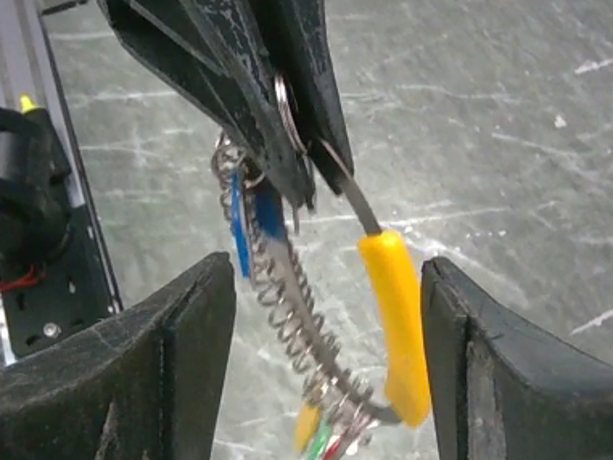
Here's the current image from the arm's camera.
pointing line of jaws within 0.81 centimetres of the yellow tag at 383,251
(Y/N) N
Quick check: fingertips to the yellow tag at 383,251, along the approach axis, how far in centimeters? 1.2 centimetres or so.
